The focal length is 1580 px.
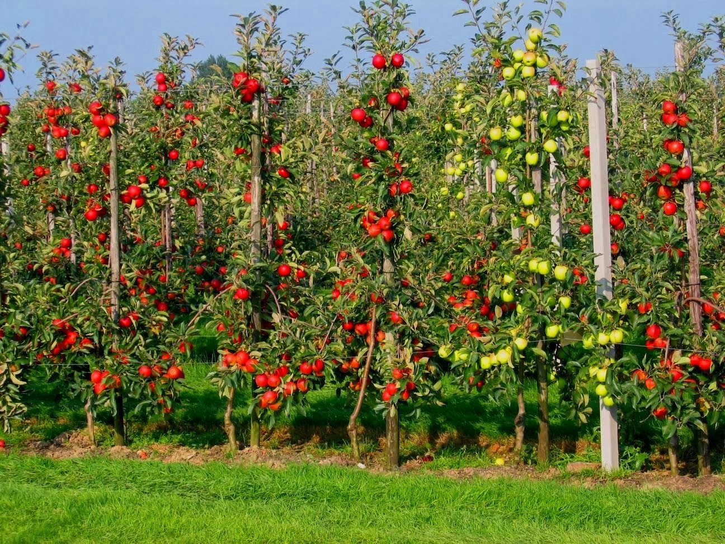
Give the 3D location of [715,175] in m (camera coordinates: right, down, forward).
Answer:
(2.28, -0.62, 10.22)

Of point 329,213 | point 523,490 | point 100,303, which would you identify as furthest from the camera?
point 329,213

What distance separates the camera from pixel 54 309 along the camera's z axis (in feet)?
38.5

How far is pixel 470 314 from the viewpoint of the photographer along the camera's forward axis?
11.3m

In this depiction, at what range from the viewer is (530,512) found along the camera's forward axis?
8.94 metres

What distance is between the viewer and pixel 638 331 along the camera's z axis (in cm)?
1526

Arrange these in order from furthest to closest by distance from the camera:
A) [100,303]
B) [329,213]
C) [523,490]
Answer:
[329,213], [100,303], [523,490]

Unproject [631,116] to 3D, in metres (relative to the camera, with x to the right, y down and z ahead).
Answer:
(4.36, -2.52, 25.59)

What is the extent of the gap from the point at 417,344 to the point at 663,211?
2006 millimetres

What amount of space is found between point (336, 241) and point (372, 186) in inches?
231

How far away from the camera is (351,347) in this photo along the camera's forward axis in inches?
456

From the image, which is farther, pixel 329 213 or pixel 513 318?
pixel 329 213

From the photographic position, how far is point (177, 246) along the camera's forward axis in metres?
16.1

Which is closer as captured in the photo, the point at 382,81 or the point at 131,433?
the point at 382,81

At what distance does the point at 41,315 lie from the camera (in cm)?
1168

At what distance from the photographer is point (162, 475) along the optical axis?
10.3 meters

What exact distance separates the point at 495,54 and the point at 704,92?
8.27 meters

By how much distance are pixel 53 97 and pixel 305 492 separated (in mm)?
6095

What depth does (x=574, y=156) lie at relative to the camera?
12094mm

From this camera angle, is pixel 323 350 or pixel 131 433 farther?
pixel 131 433

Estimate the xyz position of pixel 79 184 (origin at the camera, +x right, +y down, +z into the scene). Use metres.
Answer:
(-2.36, -0.73, 13.23)

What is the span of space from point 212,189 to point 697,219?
30.4 ft

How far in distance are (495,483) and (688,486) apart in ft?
4.04
